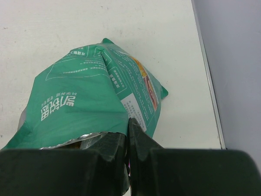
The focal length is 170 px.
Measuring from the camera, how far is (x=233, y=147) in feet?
1.696

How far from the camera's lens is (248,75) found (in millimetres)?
425

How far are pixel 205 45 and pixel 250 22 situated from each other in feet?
0.527

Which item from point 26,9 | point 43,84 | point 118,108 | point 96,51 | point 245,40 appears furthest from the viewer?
point 26,9

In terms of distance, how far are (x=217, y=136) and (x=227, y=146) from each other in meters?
0.079

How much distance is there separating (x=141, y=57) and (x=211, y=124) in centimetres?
28.1

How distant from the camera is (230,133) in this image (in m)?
0.516

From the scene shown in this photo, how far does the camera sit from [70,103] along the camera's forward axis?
13.7 cm

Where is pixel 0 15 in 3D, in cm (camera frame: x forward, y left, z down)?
(44.1, 33.5, -21.3)

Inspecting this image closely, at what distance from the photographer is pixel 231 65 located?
469 mm

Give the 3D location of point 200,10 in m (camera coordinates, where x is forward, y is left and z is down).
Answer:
(0.542, -0.222, -0.280)

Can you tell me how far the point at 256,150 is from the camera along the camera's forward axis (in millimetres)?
443

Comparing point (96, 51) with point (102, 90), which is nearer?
point (102, 90)

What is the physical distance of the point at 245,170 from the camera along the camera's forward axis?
31mm

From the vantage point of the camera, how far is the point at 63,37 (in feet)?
1.506

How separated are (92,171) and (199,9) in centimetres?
63.1

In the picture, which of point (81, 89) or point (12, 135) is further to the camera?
point (12, 135)

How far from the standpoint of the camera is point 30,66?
0.440 meters

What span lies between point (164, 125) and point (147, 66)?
0.568 feet

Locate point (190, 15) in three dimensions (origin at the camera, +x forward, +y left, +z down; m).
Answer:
(0.521, -0.182, -0.254)

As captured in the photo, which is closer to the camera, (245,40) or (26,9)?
(245,40)

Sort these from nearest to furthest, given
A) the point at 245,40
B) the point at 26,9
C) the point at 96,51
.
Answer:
the point at 96,51 → the point at 245,40 → the point at 26,9

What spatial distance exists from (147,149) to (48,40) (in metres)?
0.471
